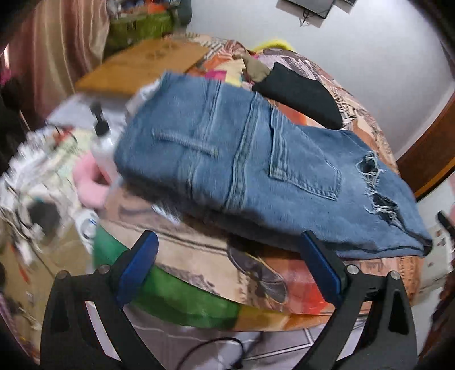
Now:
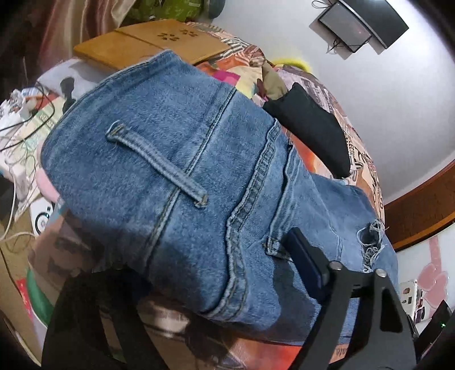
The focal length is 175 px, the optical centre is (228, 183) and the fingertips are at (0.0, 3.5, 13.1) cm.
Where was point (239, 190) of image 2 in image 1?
[237, 141]
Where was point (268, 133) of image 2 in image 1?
[251, 104]
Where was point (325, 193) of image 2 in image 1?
[316, 138]
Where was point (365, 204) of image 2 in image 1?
[357, 142]
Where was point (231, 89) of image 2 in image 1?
[217, 81]
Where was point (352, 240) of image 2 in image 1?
[353, 171]
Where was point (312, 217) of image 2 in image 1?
[306, 155]
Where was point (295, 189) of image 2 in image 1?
[284, 136]
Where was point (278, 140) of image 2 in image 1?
[260, 106]
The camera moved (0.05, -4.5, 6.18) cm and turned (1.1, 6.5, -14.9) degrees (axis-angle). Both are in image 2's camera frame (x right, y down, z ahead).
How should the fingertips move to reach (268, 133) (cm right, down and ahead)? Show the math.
Match in image 1: (251, 104)
Lens distortion: too large to triangulate
Estimated depth ≈ 14.5 cm
Right of the camera ≈ 3.5 cm
Down from the camera ≈ -4.3 cm
From the fingertips = (right, down, depth) - fingertips = (3.5, -4.3, 14.5) - (0.0, 3.5, 13.1) = (3.5, -7.8, 1.4) cm
Between the fingers? no
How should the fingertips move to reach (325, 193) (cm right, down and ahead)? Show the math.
Match in image 1: (316, 138)
Lens distortion: too large to triangulate
Estimated depth ≈ 20.9 cm
Right of the camera ≈ 13.0 cm
Down from the camera ≈ 1.3 cm
From the fingertips = (right, down, depth) - fingertips = (13.0, 1.3, 20.9) - (0.0, 3.5, 13.1) = (13.0, -2.2, 7.8) cm
Between the fingers? no
